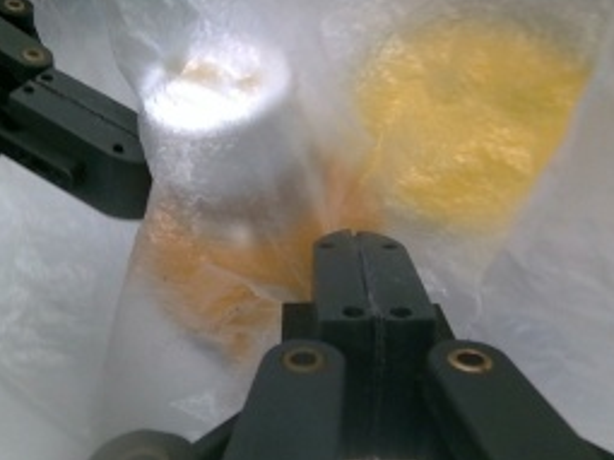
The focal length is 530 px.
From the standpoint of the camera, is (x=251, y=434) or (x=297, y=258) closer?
(x=251, y=434)

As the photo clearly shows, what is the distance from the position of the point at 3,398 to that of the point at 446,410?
25.2 cm

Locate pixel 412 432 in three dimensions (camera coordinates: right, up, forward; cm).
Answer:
(1.6, -3.0, 7.8)

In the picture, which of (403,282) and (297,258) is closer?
(403,282)

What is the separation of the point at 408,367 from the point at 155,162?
0.250ft

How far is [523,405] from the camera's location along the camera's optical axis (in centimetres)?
5.9

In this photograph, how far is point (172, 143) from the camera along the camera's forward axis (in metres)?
0.12

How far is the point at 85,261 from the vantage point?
0.29m

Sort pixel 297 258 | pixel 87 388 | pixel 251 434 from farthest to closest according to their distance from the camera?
pixel 87 388, pixel 297 258, pixel 251 434

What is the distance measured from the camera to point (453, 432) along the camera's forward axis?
0.06 m

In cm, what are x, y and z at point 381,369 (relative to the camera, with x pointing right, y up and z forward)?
(1.1, -2.1, 7.7)

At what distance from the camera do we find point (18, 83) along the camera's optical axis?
13.9 centimetres

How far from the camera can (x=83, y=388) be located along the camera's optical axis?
9.60 inches

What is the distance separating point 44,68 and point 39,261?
0.19 metres

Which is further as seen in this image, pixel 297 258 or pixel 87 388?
pixel 87 388

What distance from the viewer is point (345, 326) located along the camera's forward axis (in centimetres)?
7.7

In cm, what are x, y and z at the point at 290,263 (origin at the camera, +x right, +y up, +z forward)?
(-0.4, -0.9, 13.9)

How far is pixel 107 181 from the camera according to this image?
135 mm

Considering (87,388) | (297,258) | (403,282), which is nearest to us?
(403,282)

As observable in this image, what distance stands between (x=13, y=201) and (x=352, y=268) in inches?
12.03

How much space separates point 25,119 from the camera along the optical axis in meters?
0.13

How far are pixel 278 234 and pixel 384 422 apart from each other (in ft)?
0.23
